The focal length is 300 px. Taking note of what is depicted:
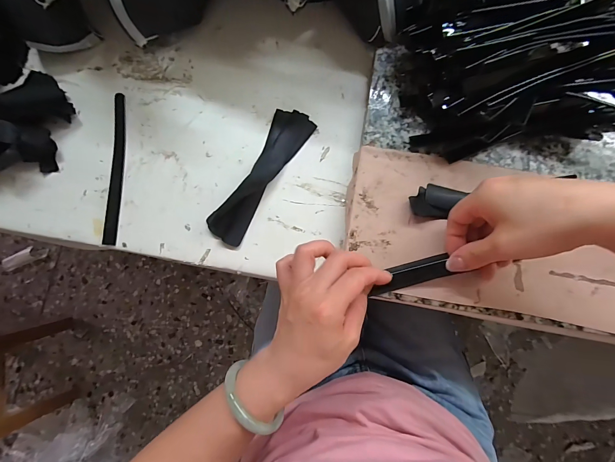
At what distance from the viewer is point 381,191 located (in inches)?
12.50

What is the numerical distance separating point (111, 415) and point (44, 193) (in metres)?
0.94

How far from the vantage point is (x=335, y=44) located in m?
0.37

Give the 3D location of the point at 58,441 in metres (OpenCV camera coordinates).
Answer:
(-0.754, 0.635, 0.918)

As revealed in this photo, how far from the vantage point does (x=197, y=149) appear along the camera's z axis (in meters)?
0.35

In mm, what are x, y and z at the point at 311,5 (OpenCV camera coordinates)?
(5, -279, 377)

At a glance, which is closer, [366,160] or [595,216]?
[595,216]

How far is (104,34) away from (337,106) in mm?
303

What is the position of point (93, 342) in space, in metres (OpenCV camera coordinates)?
(-0.714, 0.372, 1.012)

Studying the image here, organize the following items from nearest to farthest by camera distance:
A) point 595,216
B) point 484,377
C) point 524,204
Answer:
point 595,216 → point 524,204 → point 484,377

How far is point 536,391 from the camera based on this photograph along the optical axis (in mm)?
577

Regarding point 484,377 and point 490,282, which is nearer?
point 490,282

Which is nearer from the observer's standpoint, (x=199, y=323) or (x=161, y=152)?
(x=161, y=152)

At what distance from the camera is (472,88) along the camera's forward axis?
266 mm

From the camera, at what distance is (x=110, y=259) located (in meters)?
1.05

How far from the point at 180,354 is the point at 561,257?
3.426 feet

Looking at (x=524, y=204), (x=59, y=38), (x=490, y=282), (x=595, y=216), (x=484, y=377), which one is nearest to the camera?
(x=595, y=216)

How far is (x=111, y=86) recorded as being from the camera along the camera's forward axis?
14.34 inches

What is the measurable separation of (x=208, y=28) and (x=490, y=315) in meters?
0.46

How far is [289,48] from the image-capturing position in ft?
1.21

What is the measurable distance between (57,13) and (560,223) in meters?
0.51

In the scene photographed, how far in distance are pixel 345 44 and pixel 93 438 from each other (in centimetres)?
126.2

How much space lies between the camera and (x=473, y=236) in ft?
0.95
